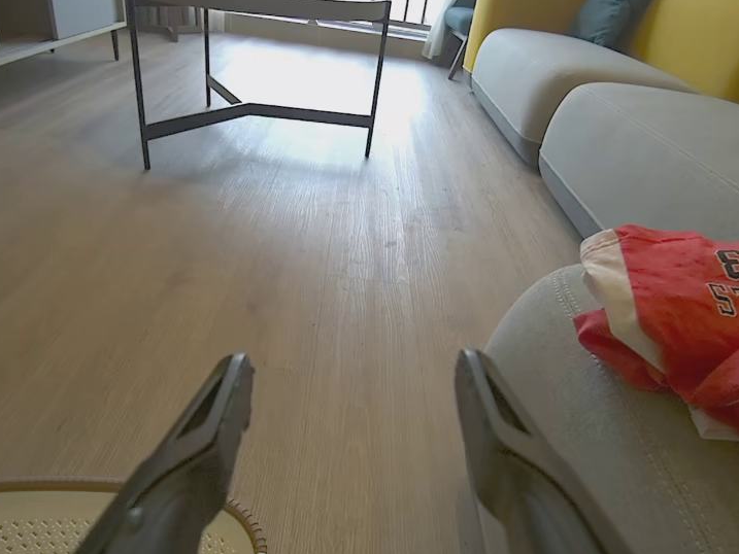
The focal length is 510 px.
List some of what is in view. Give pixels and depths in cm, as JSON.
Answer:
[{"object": "grey seat", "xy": [678, 491], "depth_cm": 28.9}]

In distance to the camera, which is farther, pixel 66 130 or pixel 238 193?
pixel 66 130

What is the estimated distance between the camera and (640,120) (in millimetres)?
1135

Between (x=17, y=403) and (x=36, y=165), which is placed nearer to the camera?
(x=17, y=403)

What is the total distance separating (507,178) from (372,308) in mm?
891

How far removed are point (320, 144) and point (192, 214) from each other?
654mm

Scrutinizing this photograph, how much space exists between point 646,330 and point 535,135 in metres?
1.55

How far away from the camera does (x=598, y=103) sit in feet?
4.29

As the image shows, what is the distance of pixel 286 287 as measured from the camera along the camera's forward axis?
1.00 metres

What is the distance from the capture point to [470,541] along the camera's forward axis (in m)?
0.60

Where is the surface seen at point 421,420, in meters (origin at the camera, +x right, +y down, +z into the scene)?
(0.075, 0.213, 0.754)

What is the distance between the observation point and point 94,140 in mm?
1496

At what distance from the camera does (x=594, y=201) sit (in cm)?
120.8

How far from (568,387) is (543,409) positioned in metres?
0.03

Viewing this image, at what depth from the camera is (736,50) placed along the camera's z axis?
157.8cm

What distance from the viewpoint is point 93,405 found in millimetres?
696

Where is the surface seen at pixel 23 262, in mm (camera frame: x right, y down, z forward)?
(-667, -28, 951)

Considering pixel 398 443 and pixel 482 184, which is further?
pixel 482 184
